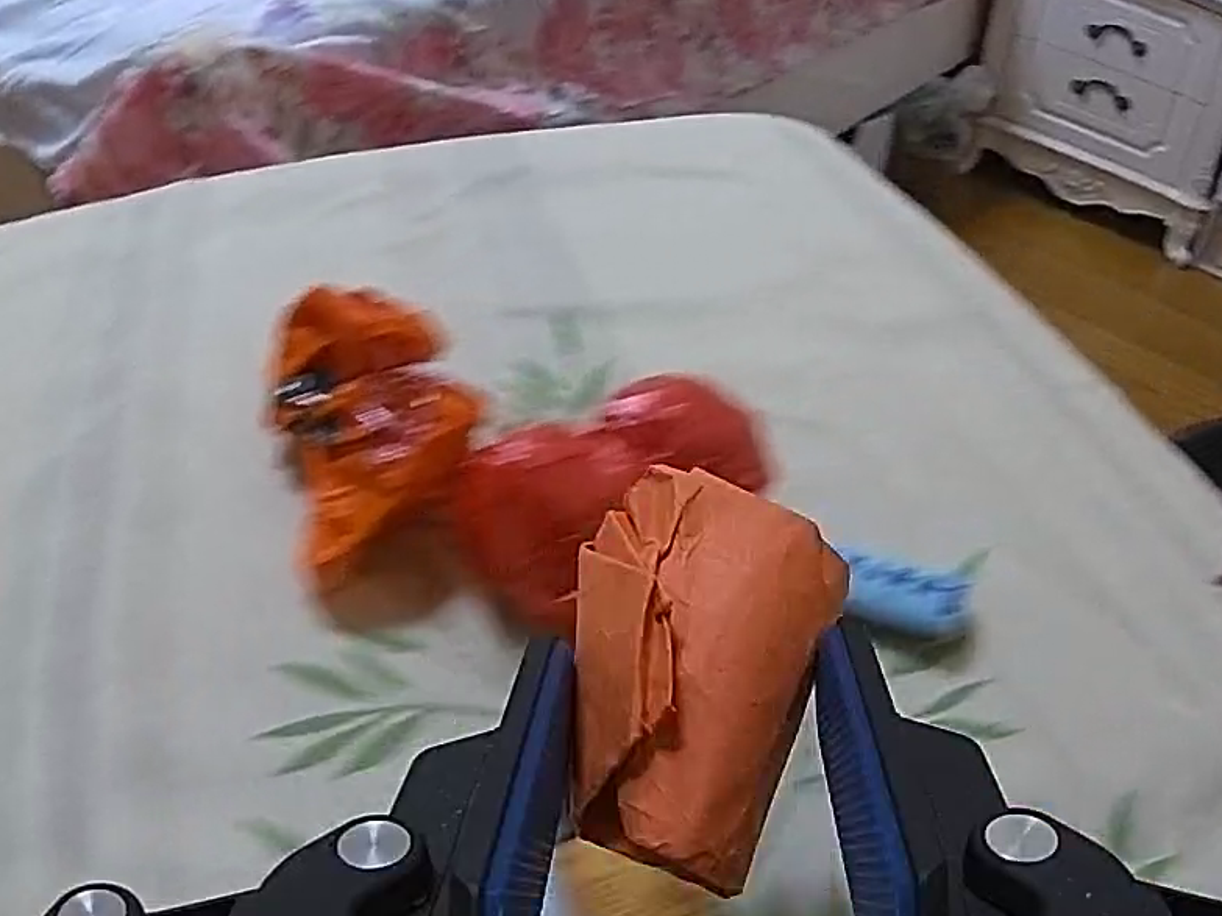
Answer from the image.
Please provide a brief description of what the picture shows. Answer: A gripper holds an item above a pale, leaf-patterned surface on which several colourful items lie, with a bed and a white cabinet in the background.
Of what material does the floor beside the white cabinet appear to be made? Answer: Wood or a wood-look material
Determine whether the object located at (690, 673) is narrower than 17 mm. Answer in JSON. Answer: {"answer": false}
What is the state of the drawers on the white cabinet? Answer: Shut
